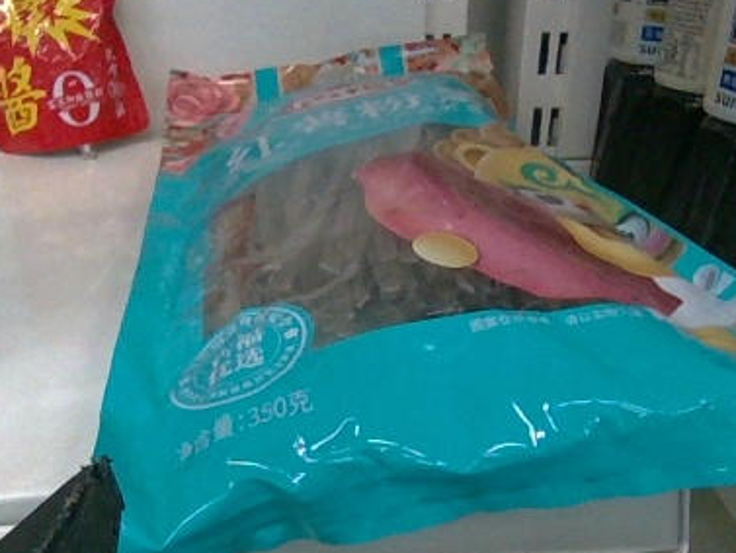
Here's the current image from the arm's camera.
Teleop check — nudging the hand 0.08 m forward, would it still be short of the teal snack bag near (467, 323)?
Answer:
Yep
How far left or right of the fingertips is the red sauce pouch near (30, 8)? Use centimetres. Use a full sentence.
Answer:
With respect to the gripper tips, the lateral displacement of the red sauce pouch near (30, 8) is 20 cm left.
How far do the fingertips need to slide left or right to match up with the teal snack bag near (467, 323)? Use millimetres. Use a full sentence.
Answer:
To line the gripper up with the teal snack bag near (467, 323), it needs to move 18 mm right.
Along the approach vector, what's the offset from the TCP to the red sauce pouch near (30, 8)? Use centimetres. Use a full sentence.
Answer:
The fingertips would draw even with the red sauce pouch near (30, 8) after a forward move of 39 cm.
